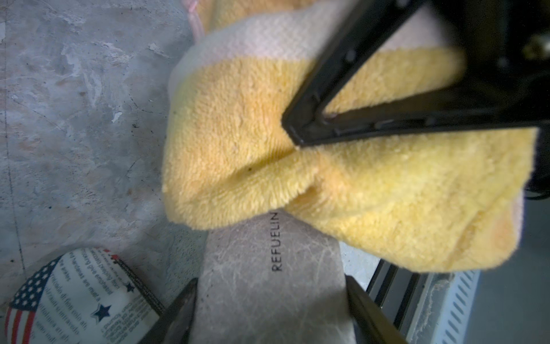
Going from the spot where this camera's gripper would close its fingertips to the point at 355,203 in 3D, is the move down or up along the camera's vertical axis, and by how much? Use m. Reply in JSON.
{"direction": "up", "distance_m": 0.041}

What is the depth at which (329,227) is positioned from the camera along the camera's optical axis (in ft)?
0.250

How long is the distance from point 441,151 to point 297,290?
7.3 cm

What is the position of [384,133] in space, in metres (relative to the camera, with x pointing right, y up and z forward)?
(0.038, 0.013, 0.065)

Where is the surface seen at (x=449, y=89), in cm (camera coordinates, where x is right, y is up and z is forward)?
(5.7, 2.6, 6.1)

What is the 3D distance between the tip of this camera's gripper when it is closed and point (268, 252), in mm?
18

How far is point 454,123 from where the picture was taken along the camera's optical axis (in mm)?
61

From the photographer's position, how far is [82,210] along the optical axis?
0.151 m

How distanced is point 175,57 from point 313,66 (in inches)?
7.97

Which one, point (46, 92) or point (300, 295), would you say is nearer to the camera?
point (300, 295)

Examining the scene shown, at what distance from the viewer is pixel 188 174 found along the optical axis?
77mm

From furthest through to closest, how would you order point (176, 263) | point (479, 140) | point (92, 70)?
1. point (92, 70)
2. point (176, 263)
3. point (479, 140)

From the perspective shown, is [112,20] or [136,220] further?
[112,20]

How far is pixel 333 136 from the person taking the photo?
0.229ft

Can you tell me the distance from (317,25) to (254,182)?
2.15 inches

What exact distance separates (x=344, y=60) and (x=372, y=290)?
0.716 feet

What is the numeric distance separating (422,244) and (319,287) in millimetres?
45

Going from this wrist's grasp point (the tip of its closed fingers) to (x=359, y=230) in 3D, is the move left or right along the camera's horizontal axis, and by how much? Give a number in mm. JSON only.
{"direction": "right", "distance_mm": 35}

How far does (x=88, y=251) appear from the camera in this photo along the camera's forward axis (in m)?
0.124

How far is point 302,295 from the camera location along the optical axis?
0.265 feet

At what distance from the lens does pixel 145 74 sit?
194mm

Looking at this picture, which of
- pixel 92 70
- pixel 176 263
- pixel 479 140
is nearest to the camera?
pixel 479 140

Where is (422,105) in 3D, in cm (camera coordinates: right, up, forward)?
(4.8, 2.1, 6.1)

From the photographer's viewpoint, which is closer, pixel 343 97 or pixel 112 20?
pixel 343 97

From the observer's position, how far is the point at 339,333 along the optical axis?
77mm

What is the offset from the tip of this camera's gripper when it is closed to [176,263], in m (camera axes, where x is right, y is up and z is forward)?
(-0.077, -0.016, 0.062)

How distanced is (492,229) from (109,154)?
0.248 metres
